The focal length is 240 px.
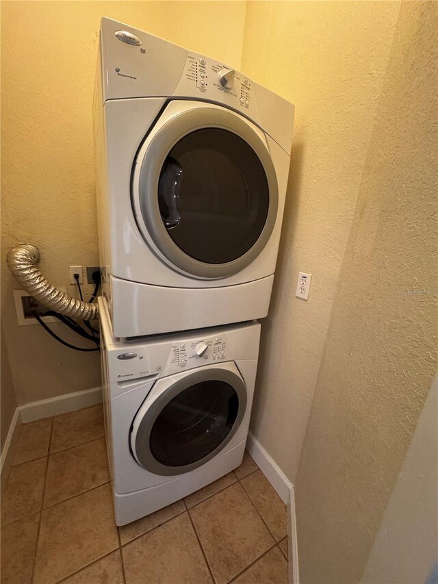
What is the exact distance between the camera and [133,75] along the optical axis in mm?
609

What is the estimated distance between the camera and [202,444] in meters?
1.05

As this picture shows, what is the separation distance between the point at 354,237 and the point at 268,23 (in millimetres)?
1170

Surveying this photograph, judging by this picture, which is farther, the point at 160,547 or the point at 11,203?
the point at 11,203

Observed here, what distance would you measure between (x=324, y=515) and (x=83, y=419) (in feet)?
4.70

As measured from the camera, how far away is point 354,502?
1.93 feet

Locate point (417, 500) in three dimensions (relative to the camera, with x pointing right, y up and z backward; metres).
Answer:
(0.34, -0.36, -0.42)

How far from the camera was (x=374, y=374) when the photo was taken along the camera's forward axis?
1.89 feet

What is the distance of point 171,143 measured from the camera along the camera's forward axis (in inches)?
25.6

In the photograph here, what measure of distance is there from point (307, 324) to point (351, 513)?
22.5 inches

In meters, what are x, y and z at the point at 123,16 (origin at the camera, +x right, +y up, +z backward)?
(-0.47, 1.35, -1.18)

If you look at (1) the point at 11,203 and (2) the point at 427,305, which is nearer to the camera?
(2) the point at 427,305

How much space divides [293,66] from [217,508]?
1.95 meters

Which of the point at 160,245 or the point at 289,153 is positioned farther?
the point at 289,153

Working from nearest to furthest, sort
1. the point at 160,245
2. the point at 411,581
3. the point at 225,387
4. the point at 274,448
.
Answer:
the point at 411,581, the point at 160,245, the point at 225,387, the point at 274,448

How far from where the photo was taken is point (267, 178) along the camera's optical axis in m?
0.84

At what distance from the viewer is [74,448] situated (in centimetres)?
134

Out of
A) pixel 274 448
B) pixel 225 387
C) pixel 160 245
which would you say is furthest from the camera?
pixel 274 448

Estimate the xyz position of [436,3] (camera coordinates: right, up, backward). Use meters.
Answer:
(0.43, 0.57, -0.48)

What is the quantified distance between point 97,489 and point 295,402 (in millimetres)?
1025

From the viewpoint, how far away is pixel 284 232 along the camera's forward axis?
109cm

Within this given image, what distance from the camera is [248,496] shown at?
1174 mm

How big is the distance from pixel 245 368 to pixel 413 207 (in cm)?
80
